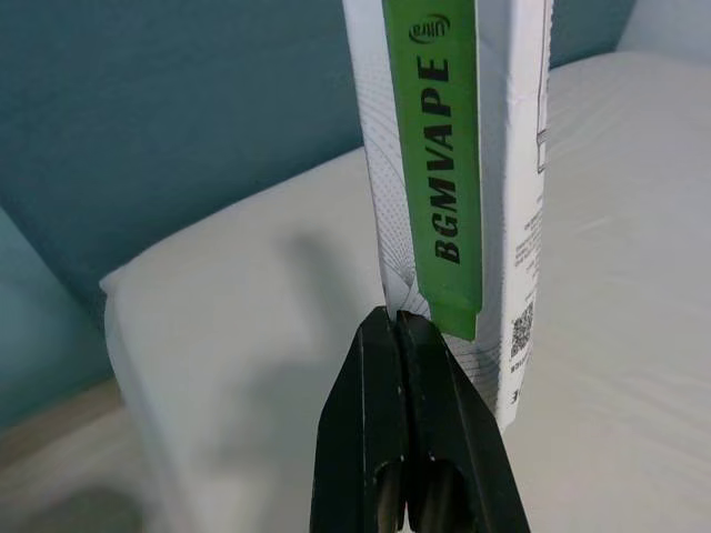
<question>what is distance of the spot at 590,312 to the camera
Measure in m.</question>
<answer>0.306 metres</answer>
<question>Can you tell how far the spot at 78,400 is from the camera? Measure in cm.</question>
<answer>80.4 centimetres</answer>
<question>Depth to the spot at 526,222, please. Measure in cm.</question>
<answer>8.5 centimetres</answer>
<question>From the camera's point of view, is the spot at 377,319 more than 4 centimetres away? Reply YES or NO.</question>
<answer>YES</answer>
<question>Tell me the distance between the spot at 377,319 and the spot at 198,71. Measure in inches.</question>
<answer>13.8 inches</answer>
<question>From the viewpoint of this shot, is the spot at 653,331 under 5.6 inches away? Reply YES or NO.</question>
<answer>NO</answer>
